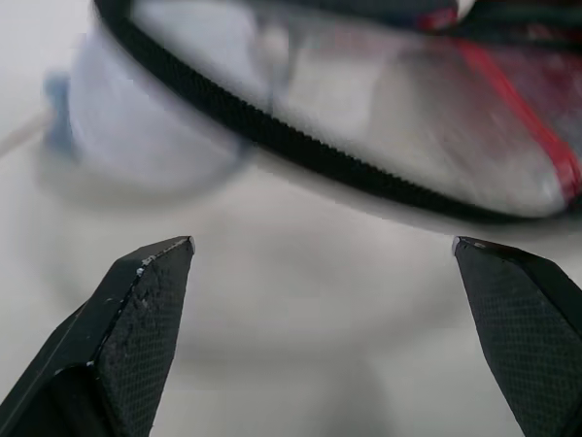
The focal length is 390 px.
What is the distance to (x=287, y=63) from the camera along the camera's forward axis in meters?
0.22

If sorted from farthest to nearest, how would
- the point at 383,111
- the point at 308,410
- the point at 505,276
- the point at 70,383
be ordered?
the point at 383,111 > the point at 308,410 > the point at 505,276 > the point at 70,383

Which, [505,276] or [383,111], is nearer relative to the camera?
[505,276]

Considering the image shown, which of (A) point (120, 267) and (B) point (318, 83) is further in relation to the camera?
(B) point (318, 83)

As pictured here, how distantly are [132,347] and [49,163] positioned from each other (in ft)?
0.56

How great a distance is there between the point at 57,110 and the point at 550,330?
9.62 inches

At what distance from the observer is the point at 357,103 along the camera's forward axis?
203 mm

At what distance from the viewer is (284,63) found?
0.726 feet

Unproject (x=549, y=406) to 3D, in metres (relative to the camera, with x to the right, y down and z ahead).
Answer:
(0.044, 0.032, 0.065)

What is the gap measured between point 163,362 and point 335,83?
18.0 cm

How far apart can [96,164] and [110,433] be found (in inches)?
6.35

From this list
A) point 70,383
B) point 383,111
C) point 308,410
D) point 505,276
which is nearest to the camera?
point 70,383

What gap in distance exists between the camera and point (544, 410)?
6.6 centimetres

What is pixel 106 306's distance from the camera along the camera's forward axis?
0.06 meters

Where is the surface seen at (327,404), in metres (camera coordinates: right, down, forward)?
(0.011, 0.055, 0.112)

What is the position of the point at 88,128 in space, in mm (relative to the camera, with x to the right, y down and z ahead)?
(-109, -49, 205)

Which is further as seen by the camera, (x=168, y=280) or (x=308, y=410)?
(x=308, y=410)

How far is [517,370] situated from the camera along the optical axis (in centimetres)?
7.4

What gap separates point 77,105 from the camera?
215 millimetres

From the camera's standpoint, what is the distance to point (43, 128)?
20.8 cm

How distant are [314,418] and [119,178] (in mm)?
142

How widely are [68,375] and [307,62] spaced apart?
0.682 ft

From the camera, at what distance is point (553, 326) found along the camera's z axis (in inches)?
2.51
